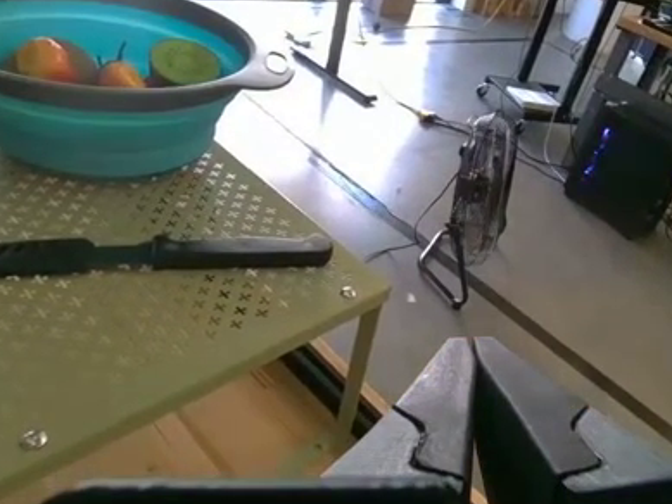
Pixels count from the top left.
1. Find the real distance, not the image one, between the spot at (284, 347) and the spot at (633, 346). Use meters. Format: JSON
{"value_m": 2.019}
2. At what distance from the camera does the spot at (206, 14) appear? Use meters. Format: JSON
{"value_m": 0.456}
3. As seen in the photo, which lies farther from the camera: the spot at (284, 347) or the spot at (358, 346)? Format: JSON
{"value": "spot at (358, 346)"}
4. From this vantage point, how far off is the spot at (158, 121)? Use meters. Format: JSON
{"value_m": 0.352}
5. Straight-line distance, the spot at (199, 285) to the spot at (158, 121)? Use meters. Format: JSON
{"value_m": 0.102}
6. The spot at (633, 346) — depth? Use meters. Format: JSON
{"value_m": 1.948}
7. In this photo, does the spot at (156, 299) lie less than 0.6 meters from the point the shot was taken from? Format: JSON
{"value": true}
